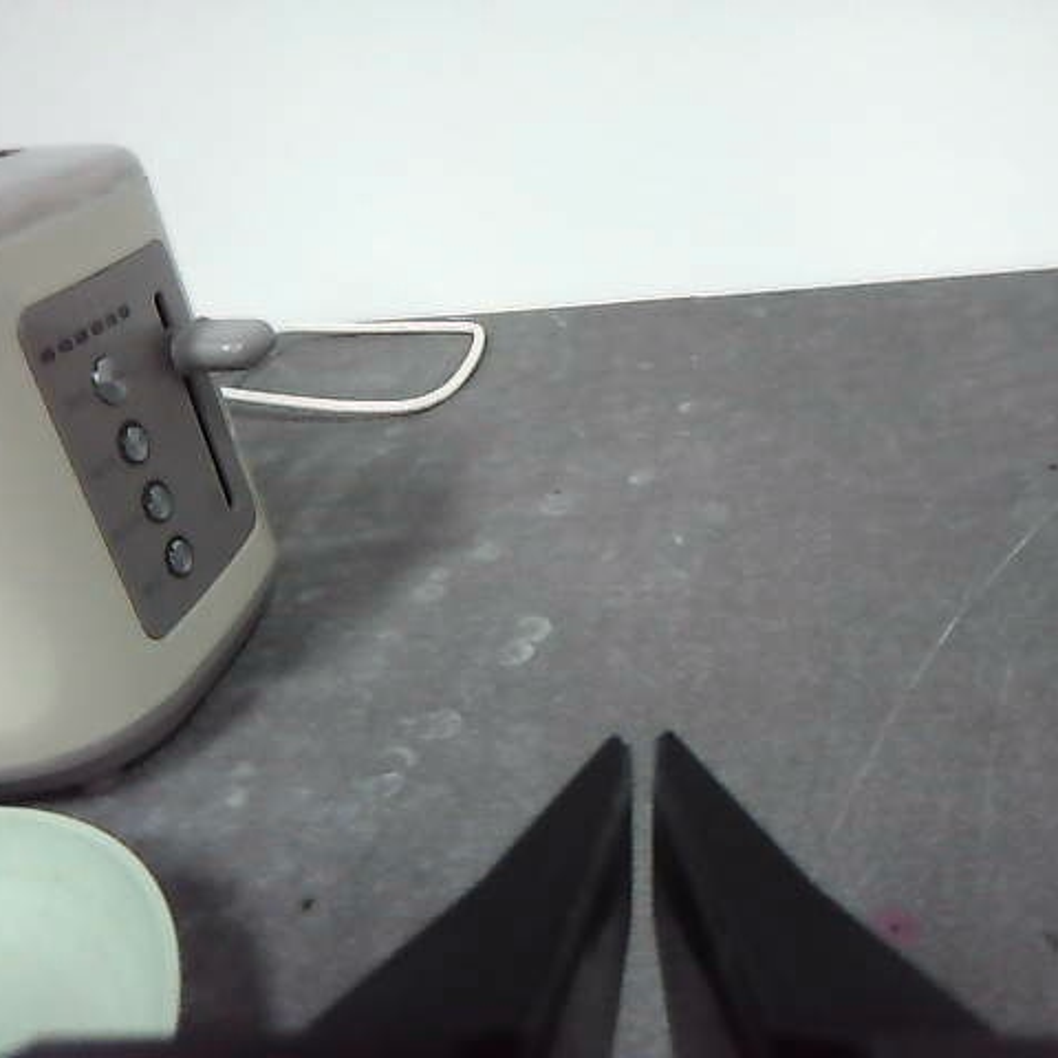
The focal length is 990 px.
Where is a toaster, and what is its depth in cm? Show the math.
Pixel: (98, 549)
Edges: (94, 146), (94, 774)
Size in pixels = 774 - 146 = 628 px
Actual size ≈ 19.9 cm
Distance from the camera = focal length · actual size / size in pixels = 990 · 19.9 / 628 = 31.4 cm
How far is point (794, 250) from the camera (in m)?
0.697
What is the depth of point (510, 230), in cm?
71.1
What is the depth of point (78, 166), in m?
0.302
